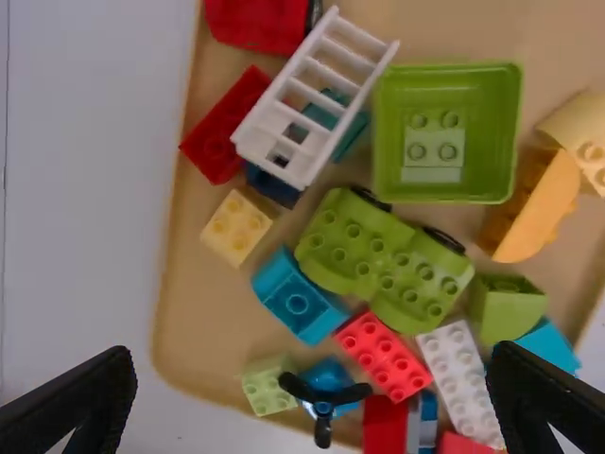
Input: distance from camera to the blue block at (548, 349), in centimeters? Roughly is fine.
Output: 21 cm, roughly.
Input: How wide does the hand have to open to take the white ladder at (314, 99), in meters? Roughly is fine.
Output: That'd be about 0.04 m.
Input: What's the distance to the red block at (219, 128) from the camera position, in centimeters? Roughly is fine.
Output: 21 cm.
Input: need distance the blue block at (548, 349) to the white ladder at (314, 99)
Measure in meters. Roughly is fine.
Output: About 0.19 m, straight-line.
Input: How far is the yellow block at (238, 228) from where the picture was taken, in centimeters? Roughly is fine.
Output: Close to 22 cm.
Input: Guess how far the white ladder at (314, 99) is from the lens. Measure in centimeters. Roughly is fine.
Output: Depth: 18 cm.
